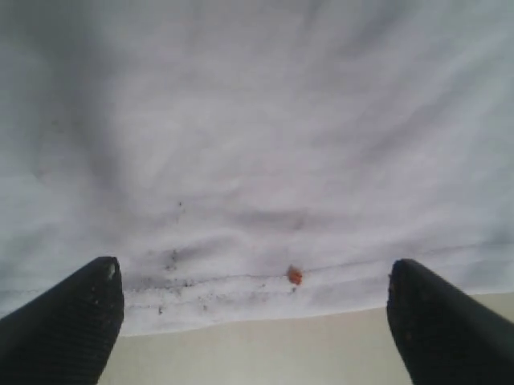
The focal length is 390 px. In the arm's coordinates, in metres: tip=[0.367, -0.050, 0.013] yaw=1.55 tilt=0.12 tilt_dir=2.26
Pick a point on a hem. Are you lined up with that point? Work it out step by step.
Hem: pixel (225, 297)
Where the gripper would land: (245, 237)
Error right in the picture ≈ -0.007 m
Error up in the picture ≈ -0.025 m
Picture right, in the arm's axes = (cos(yaw), sin(yaw)) = (cos(1.55), sin(1.55)) = (0.021, 1.000)
Picture up, in the arm's axes = (-sin(yaw), cos(yaw)) = (-1.000, 0.021)
Move = error right × picture right + error up × picture up = -0.007 × (0.021, 1.000) + (-0.025) × (-1.000, 0.021) = (0.025, -0.008) m
Target = tip + move = (0.367, -0.050) + (0.025, -0.008) = (0.392, -0.058) m
Distance to move = √(0.025² + (-0.008)²) = 0.026 m
Lined up (within 0.02 m)? 0.026 ≥ 0.02, so no
